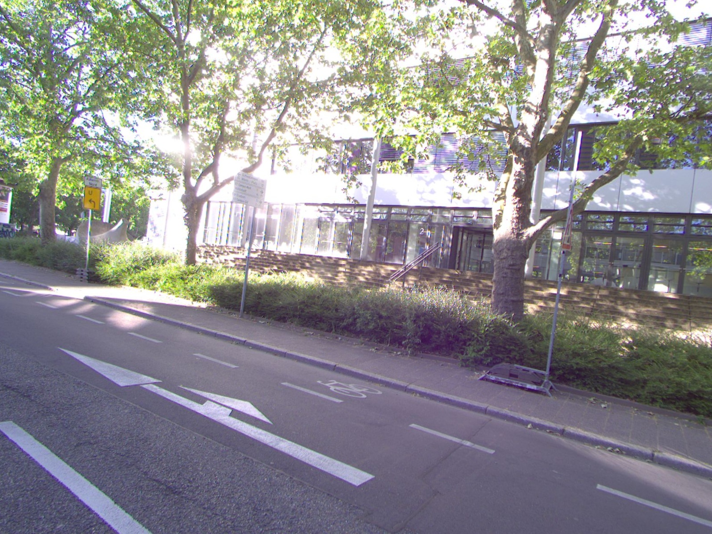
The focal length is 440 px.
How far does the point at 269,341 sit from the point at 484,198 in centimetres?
1563

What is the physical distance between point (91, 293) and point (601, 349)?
13.1m

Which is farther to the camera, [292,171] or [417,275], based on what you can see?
[417,275]

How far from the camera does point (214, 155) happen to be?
52.3ft

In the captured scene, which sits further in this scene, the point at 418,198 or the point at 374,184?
the point at 418,198

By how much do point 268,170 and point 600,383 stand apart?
2640 cm

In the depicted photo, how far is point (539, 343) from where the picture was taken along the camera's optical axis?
8119mm

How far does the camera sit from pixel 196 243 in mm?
14307

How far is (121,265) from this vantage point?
49.2 feet

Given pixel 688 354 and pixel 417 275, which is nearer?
pixel 688 354

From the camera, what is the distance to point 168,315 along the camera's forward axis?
10.6 meters

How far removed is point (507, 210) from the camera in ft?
28.5

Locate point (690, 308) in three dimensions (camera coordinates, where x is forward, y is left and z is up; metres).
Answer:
(12.76, -10.04, -1.18)

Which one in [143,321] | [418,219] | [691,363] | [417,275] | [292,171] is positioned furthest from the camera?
[418,219]

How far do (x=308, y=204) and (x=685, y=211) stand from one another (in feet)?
64.0

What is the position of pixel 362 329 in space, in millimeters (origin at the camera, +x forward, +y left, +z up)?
(9660, -141, -1329)

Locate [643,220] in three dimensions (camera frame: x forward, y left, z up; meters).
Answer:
(21.75, -14.55, 2.30)

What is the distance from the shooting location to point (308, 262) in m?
21.2

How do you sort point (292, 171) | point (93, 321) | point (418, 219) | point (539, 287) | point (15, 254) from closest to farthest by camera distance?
1. point (93, 321)
2. point (539, 287)
3. point (292, 171)
4. point (15, 254)
5. point (418, 219)

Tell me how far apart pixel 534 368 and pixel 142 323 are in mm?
8038

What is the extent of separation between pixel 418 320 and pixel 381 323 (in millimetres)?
897

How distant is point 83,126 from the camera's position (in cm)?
1730

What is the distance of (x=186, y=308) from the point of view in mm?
12160
